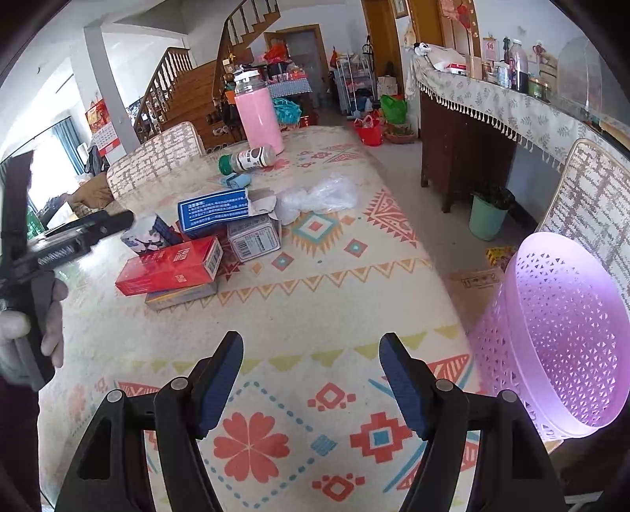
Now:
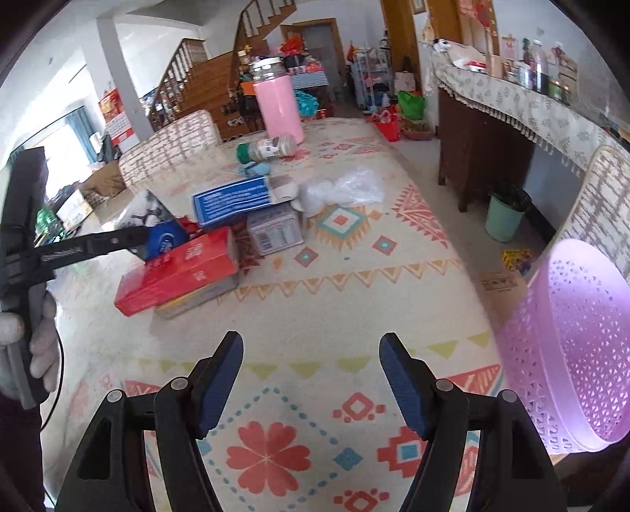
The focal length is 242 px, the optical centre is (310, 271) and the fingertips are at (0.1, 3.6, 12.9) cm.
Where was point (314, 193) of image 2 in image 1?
[290, 202]
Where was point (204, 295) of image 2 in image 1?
[189, 298]
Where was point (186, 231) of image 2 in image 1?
[171, 241]
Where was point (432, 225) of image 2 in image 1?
[402, 227]
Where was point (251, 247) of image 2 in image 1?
[232, 254]
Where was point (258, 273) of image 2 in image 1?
[239, 278]
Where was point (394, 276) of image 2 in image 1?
[364, 276]
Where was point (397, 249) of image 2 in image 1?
[367, 251]
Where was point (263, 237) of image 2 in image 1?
[242, 245]
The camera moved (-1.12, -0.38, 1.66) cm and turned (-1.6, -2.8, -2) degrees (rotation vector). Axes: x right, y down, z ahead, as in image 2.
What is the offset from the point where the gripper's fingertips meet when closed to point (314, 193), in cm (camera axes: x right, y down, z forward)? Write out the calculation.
Same point in image 1: (290, 202)
Lens distortion: too large to triangulate
Depth by eye ~ 23.4 cm
Right of the camera ~ 0.4 cm
Down from the camera ~ -7.8 cm
From the fingertips = (right, down, depth) - fingertips = (0.4, -7.8, 23.4) - (0.1, 3.6, 12.9) = (0.3, -11.4, 10.5) cm
Is that point where the fingertips would close? no
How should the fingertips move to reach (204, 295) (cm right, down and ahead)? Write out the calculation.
Same point in image 1: (189, 298)
Lens distortion: small
Without the rotation = (189, 298) rotated by (1.6, 2.8, 2) degrees = (203, 287)
Shift in y = 287 - 295 = -8 px, too small to triangulate
Depth by eye ~ 20.6 cm
Right of the camera ~ -9.7 cm
Down from the camera ~ 2.2 cm
From the fingertips = (right, down, depth) - fingertips = (-9.7, 2.2, 20.6) - (0.1, 3.6, 12.9) = (-9.8, -1.4, 7.7) cm
Is that point where the fingertips would close? no
